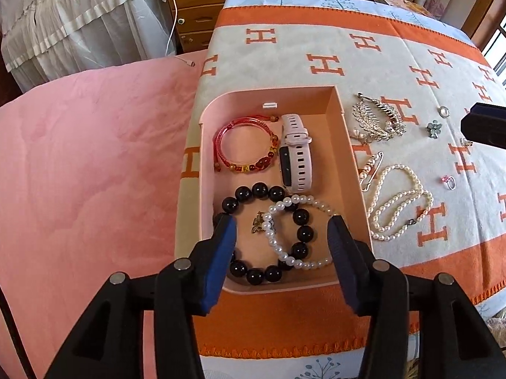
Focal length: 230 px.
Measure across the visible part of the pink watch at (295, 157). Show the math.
Physical size: about 7.0 cm
Edge pixels: (294, 113), (296, 192)
Size in pixels = sqrt((296 - 294)^2 + (192 - 113)^2) = 79 px
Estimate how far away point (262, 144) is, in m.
0.237
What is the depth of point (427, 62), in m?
0.319
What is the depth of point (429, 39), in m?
0.359
